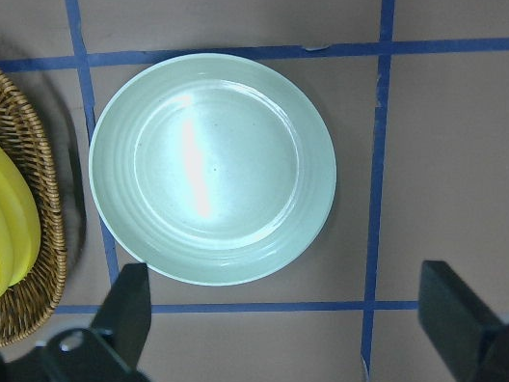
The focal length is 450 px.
Operator: Is the plate small enough across to fit a 33 cm opening? (Y/N)
Robot: Y.
Operator: Along the viewing direction, how far away is the plate? No need to be exact.
Robot: 37 cm.
